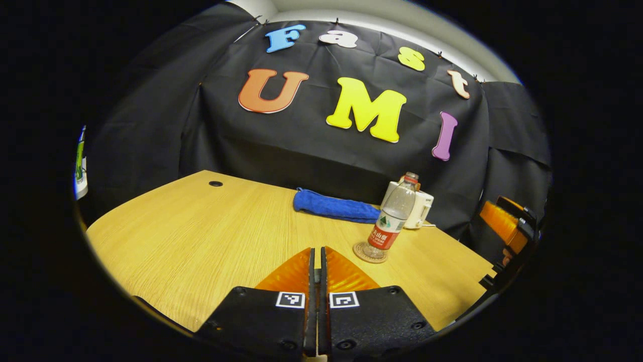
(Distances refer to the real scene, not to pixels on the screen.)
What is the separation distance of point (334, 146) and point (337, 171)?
11.8cm

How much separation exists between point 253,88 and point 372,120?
571mm

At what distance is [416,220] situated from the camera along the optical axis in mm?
490

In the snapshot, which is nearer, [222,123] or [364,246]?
[364,246]

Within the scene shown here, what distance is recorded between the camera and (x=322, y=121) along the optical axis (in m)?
0.624

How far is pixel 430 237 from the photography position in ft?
1.533

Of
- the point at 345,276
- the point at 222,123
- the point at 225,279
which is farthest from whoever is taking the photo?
the point at 222,123

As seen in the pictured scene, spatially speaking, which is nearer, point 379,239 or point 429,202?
point 379,239

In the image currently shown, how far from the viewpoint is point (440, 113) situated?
0.619m

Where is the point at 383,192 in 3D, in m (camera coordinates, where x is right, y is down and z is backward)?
(0.297, 0.050, -0.708)

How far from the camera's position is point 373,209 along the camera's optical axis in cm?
56.5

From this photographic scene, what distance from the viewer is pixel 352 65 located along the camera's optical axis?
57.7 cm

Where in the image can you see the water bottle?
(394, 217)

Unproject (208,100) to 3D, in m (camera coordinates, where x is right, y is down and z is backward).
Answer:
(-0.541, -0.457, -0.541)

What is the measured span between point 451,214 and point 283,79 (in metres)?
1.172

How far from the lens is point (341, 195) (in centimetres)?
69.8

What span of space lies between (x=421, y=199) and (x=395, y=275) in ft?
1.107

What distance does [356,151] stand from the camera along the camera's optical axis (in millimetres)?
652
